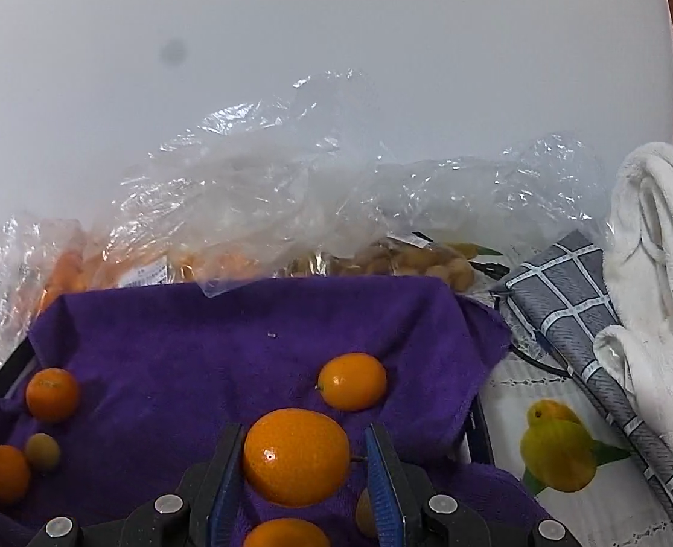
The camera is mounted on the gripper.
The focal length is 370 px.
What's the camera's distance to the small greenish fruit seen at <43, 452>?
5.8 in
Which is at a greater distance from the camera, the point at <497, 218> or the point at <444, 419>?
The point at <497, 218>
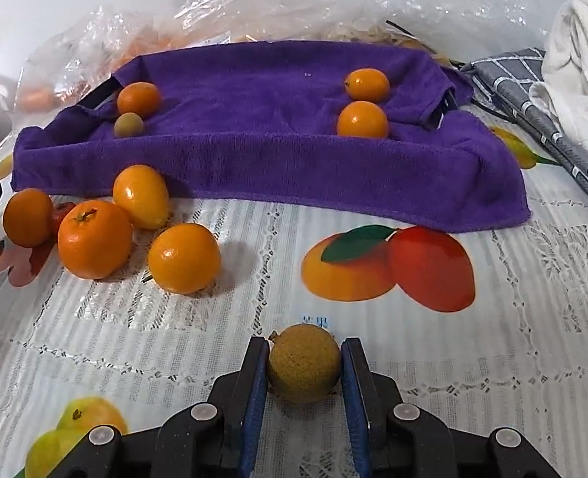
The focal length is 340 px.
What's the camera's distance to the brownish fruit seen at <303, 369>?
3.9 in
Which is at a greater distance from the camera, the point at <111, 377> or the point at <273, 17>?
The point at <273, 17>
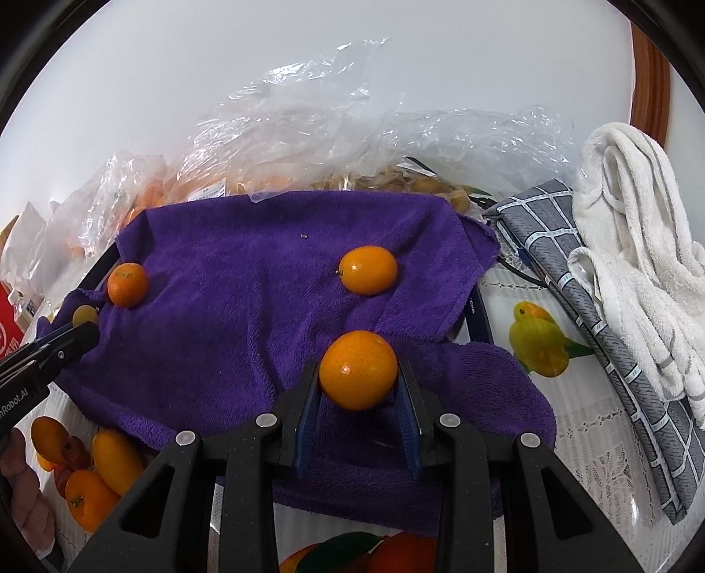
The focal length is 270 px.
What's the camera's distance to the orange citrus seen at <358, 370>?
3.9 in
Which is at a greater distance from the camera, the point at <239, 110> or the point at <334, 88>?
The point at <239, 110>
